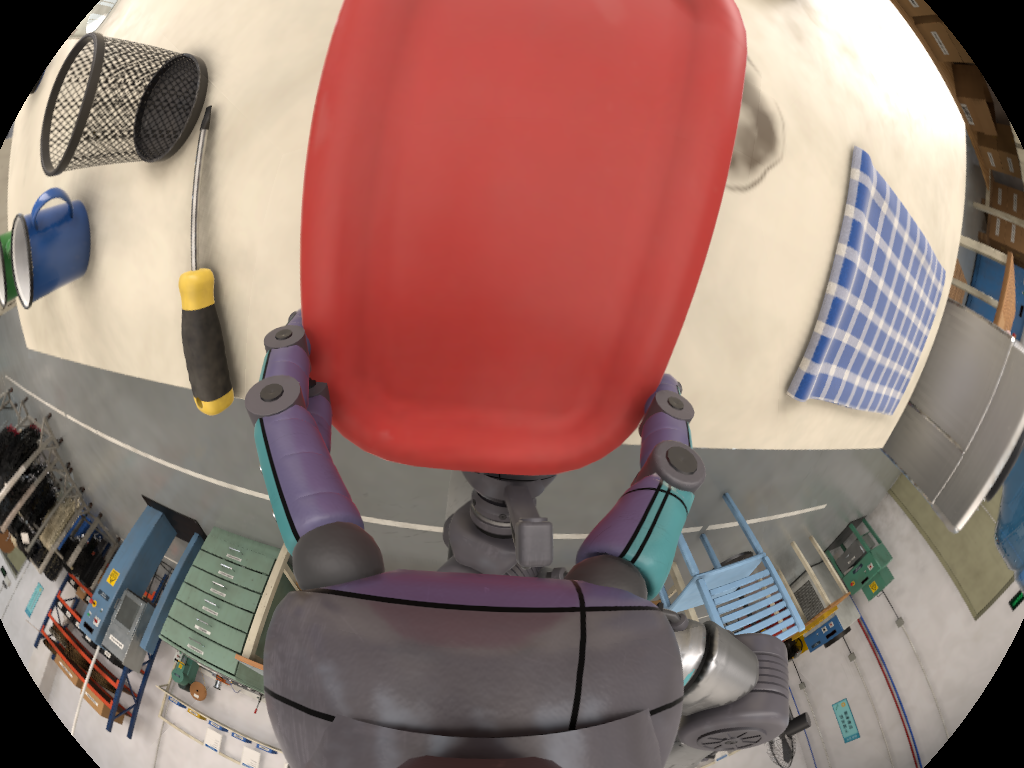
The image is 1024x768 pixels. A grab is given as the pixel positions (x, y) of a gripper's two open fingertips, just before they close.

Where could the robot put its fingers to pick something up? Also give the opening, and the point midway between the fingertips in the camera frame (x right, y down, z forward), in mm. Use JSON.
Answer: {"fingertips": [[176, 292], [240, 299]], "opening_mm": 70, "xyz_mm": [-205, -59, 156]}

